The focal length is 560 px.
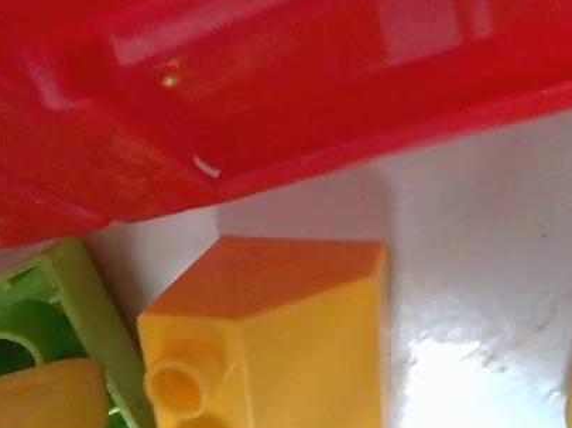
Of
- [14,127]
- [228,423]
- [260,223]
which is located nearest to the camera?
[14,127]

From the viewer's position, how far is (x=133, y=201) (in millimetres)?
62

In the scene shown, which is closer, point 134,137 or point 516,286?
point 134,137

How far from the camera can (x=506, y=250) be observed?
0.089 meters

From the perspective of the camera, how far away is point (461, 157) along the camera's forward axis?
86mm

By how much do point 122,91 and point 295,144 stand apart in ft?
0.058

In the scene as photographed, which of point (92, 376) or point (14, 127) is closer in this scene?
point (14, 127)

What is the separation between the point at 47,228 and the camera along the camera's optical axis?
0.225 feet

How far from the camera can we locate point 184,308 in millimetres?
80

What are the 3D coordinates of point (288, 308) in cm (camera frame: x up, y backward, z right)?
(-1.3, -7.9, 0.1)

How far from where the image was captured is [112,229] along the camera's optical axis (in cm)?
11.1

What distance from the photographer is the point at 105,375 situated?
10.2 centimetres

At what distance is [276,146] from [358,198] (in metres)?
0.041

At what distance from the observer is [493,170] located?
86 mm

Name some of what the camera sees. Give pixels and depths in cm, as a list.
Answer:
- red tray [308, 65]: 4.6 cm
- yellow-orange lego [271, 369]: 8.0 cm

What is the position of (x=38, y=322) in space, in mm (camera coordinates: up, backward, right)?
(-19, -101, -43)

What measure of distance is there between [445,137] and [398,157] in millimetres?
34
